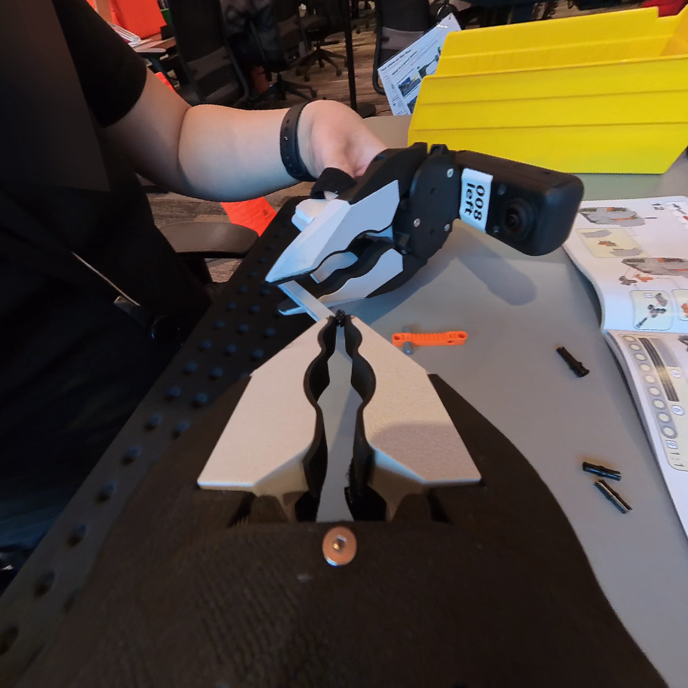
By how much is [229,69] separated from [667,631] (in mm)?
2803

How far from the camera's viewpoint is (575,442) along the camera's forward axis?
174mm

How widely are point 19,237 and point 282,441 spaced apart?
250mm

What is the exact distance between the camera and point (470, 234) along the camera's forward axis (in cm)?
30.3

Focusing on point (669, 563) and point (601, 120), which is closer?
point (669, 563)

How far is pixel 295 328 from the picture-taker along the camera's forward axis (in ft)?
0.758

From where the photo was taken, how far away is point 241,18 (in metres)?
2.191

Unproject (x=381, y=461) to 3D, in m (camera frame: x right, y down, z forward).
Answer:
(0.009, 0.028, 0.069)

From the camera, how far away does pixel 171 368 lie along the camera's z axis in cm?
22.1

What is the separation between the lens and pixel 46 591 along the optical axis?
14.5 cm

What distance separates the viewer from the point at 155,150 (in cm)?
32.4

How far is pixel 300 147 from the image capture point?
0.867ft

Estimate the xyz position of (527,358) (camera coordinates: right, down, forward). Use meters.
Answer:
(0.134, 0.011, 0.211)

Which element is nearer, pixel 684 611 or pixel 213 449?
pixel 213 449

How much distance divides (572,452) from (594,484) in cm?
1.8

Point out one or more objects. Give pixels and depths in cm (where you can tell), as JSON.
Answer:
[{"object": "small black pin", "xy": [340, 322]}, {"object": "beam", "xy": [309, 307], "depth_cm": 16.5}, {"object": "yellow bin", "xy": [541, 111], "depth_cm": 30.5}, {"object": "open booklet", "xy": [634, 260], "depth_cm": 24.0}, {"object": "grey pin", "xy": [409, 349]}, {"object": "grey table", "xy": [485, 410]}]

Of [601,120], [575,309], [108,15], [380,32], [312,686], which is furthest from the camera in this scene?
[108,15]

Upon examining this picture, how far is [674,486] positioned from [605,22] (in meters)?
0.552
